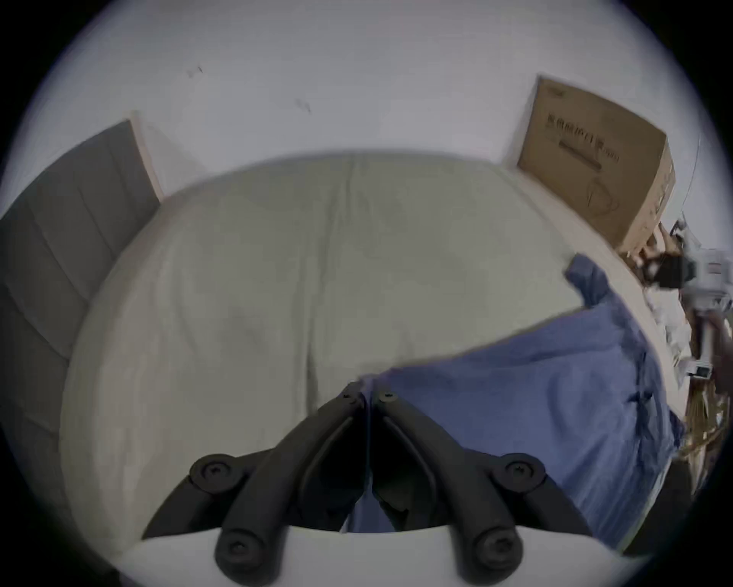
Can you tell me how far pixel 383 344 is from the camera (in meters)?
0.199

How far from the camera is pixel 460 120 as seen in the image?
1.911 ft

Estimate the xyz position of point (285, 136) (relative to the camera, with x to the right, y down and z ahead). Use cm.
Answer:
(-25.8, -50.4, 54.1)

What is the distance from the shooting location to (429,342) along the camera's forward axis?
7.90 inches

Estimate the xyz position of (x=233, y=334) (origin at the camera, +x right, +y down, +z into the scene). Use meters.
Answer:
(-0.141, 0.042, 0.200)

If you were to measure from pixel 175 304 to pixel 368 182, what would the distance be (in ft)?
1.405

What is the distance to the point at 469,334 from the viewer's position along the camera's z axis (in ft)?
0.674

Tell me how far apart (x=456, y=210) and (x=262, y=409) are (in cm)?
42.3

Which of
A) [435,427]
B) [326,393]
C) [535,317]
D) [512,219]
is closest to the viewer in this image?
[435,427]

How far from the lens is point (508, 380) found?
0.553 feet

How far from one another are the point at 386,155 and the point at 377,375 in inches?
26.31

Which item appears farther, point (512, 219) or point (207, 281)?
point (512, 219)

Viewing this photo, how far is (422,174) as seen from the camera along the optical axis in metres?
0.491

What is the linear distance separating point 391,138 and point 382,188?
37.6 cm

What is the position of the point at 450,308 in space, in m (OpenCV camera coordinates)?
(0.091, 0.016, 0.226)

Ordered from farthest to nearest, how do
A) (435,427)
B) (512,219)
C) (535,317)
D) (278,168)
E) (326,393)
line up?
(278,168)
(512,219)
(535,317)
(326,393)
(435,427)

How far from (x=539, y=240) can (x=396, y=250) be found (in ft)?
1.008

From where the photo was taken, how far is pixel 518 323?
0.213 meters

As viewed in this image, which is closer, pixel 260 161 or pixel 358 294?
pixel 358 294

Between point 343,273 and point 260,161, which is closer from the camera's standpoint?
point 343,273

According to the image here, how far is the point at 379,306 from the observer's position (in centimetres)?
22.7

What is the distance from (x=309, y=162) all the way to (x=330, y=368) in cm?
60.3

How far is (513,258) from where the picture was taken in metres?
0.287
